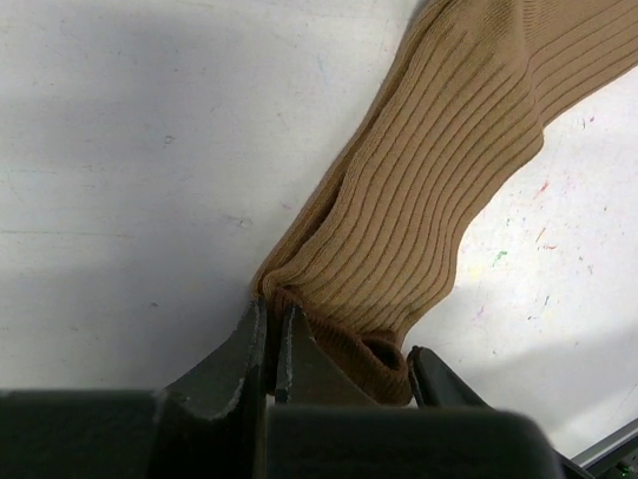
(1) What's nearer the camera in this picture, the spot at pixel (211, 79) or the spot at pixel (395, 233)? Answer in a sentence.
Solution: In this photo, of the spot at pixel (211, 79) and the spot at pixel (395, 233), the one closer to the camera is the spot at pixel (211, 79).
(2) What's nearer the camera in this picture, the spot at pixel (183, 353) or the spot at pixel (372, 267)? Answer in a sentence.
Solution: In this photo, of the spot at pixel (183, 353) and the spot at pixel (372, 267), the one closer to the camera is the spot at pixel (183, 353).
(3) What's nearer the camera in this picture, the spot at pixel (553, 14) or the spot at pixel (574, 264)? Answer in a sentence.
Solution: In this photo, of the spot at pixel (553, 14) and the spot at pixel (574, 264), the one closer to the camera is the spot at pixel (553, 14).
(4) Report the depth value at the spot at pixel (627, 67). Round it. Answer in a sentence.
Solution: The spot at pixel (627, 67) lies at roughly 22cm from the camera.
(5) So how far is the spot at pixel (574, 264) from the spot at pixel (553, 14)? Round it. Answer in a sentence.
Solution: distance from the spot at pixel (574, 264) to the spot at pixel (553, 14) is roughly 15cm
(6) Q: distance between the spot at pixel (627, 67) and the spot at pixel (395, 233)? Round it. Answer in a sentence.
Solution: From the spot at pixel (627, 67) to the spot at pixel (395, 233) it is 15cm.
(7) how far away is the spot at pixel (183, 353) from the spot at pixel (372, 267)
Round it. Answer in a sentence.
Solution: The real-world distance between the spot at pixel (372, 267) and the spot at pixel (183, 353) is approximately 7cm.
